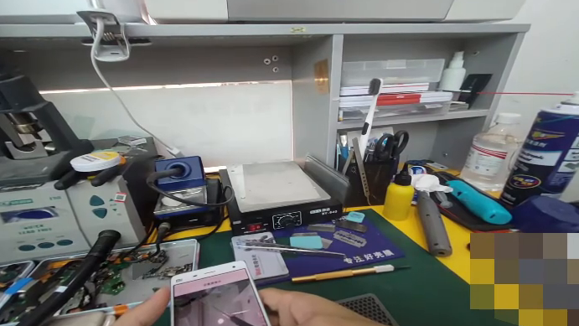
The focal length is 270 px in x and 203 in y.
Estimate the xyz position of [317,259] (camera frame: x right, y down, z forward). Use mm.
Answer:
(32, 151, 322)

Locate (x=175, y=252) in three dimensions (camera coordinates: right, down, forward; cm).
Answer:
(-14.5, 15.1, 33.7)

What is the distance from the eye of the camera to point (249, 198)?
0.38 metres

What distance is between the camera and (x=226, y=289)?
0.23 m

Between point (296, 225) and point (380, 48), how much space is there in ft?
1.42

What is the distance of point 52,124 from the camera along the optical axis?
1.009ft

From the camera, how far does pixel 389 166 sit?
42.8cm

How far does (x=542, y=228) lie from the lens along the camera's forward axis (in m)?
0.37

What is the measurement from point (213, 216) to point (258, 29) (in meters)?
0.33

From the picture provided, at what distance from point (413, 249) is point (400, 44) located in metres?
0.45

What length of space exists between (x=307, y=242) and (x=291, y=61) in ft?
1.39

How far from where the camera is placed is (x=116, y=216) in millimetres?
305

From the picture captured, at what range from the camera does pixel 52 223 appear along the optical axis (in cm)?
28.7

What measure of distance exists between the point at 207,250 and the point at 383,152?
295mm

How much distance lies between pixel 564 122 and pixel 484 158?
0.431 feet

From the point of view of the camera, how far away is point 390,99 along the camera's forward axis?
42.0cm

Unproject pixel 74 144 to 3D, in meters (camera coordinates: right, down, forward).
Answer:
(-0.284, -0.032, 0.336)

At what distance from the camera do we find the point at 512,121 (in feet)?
1.48
